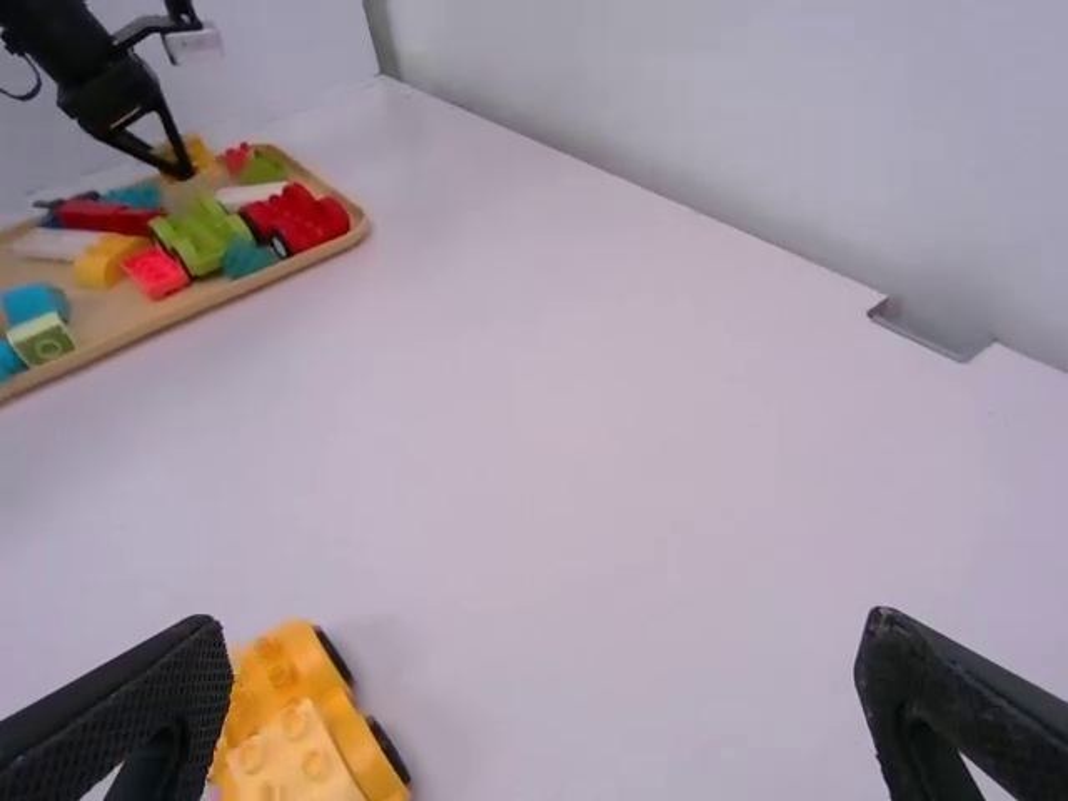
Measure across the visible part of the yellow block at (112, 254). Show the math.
True span ≈ 5.3 cm
Edge pixels: (82, 285), (129, 237)
Apparent span = √((129 − 82)² + (285 − 237)²) = 67 px
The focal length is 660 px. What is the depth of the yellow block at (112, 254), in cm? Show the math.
Depth = focal length × true span ÷ apparent span = 660 × 5.3 ÷ 67 = 52.2 cm
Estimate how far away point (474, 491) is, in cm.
34.0
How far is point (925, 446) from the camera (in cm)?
33.2
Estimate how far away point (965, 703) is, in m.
0.070
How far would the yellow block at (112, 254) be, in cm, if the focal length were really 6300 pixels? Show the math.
Depth = focal length × true span ÷ apparent span = 6300 × 5.3 ÷ 67 = 498.4 cm
